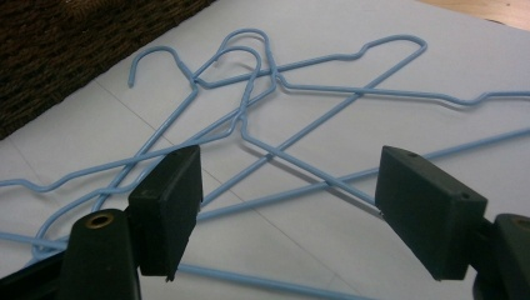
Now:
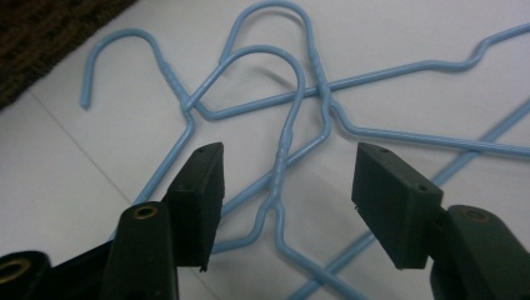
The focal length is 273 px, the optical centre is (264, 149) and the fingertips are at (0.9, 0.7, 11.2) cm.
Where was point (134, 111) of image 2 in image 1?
[160, 87]
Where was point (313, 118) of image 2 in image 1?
[267, 84]
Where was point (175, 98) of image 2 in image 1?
[186, 79]
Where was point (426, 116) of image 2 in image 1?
[332, 80]
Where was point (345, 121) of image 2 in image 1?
[285, 83]
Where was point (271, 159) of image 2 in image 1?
[239, 103]
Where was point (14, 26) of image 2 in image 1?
[96, 40]
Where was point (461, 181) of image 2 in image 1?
[350, 109]
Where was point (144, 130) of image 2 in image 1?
[166, 95]
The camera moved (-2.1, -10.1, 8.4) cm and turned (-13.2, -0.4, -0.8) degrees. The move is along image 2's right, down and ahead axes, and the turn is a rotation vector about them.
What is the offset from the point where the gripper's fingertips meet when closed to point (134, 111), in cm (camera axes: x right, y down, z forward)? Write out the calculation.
Match in image 1: (160, 87)
Lens distortion: small
With the camera's turn undone = (160, 87) rotated by (13.2, 0.4, 0.8) degrees = (155, 15)
Shift in y = 15 - 111 = -96 px
Pixels from centre = 15 - 149 = -134 px
Depth = (focal length * move down - pixels from centre * move ahead) / shift = (273 * (-10.1) - (-134) * 8.4) / (-96) = (-2757.3 - (-1125.6)) / (-96) = -1631.7 / (-96) = 17.0 cm
Right of the camera = (x - centre x) * depth / focal length = (134 - 264) * 17.0 / 273 = -8.1 cm
Down from the camera = (y - centre y) * depth / focal length = (111 - 149) * 17.0 / 273 = -2.4 cm
Offset = (right, down, depth) - fingertips = (-8.1, -2.4, 17.0) - (0.9, 0.7, 11.2) = (-9.0, -3.1, 5.8) cm
Between the fingers? no
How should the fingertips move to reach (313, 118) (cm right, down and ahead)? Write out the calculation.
Match in image 1: (267, 84)
Lens distortion: small
With the camera's turn undone = (267, 84) rotated by (13.2, 0.4, 0.8) degrees = (271, 12)
Shift in y = 12 - 118 = -106 px
Pixels from centre = 12 - 149 = -137 px
Depth = (focal length * move down - pixels from centre * move ahead) / shift = (273 * (-10.1) - (-137) * 8.4) / (-106) = (-2757.3 - (-1150.8)) / (-106) = -1606.5 / (-106) = 15.2 cm
Right of the camera = (x - centre x) * depth / focal length = (313 - 264) * 15.2 / 273 = 2.7 cm
Down from the camera = (y - centre y) * depth / focal length = (118 - 149) * 15.2 / 273 = -1.7 cm
Offset = (right, down, depth) - fingertips = (2.7, -1.7, 15.2) - (0.9, 0.7, 11.2) = (1.8, -2.4, 4.0) cm
Between the fingers? no
